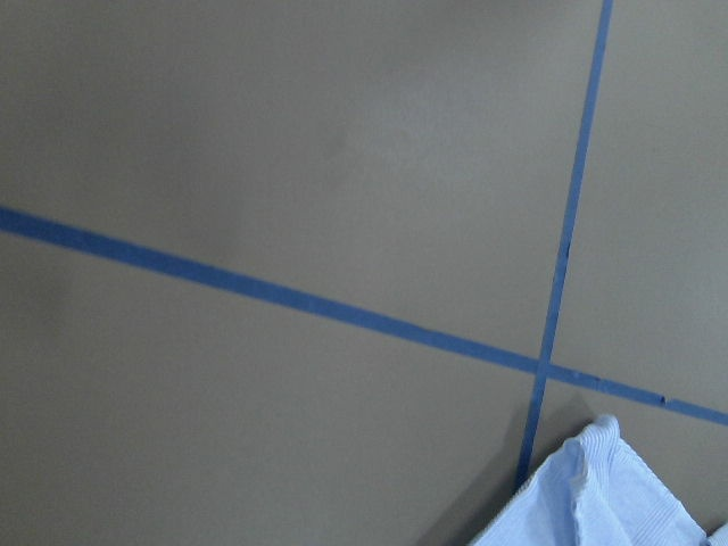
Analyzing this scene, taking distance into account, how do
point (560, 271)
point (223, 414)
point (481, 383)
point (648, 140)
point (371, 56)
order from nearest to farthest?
point (223, 414) → point (371, 56) → point (481, 383) → point (560, 271) → point (648, 140)

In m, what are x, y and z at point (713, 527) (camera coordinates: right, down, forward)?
(0.266, 0.192, 0.400)

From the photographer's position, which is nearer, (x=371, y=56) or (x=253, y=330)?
(x=253, y=330)

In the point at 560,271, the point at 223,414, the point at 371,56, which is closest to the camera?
the point at 223,414

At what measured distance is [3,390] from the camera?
20.4cm

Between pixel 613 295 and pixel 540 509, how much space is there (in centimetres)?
14.3

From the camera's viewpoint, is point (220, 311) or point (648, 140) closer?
point (220, 311)

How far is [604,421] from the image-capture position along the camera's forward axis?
0.339 metres

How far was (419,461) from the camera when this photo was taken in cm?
28.4

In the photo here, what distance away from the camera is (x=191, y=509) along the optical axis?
23.7 cm

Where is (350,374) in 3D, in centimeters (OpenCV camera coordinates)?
(-0.7, 5.0, 26.8)

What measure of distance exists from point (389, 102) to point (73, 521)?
0.240 meters

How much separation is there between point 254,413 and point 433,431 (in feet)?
0.328

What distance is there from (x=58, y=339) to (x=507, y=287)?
0.229 meters

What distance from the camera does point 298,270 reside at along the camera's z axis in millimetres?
255

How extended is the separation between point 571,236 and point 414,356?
0.133 meters

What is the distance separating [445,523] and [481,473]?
0.034 m

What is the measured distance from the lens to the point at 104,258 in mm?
219

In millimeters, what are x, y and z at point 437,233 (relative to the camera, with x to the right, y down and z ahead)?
(40, -23, 289)

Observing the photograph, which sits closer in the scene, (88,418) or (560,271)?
(88,418)

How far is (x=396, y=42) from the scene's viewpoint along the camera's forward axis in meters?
0.277

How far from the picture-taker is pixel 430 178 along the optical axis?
0.287m

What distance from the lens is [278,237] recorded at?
25.1 cm
